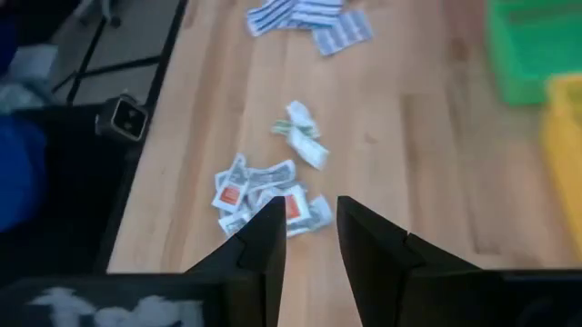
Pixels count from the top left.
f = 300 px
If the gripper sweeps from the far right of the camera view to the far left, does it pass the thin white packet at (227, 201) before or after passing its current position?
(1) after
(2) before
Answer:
(1) after
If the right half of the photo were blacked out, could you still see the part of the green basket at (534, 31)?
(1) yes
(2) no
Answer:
(2) no
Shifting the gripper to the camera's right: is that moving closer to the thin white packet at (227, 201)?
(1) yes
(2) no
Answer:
(2) no
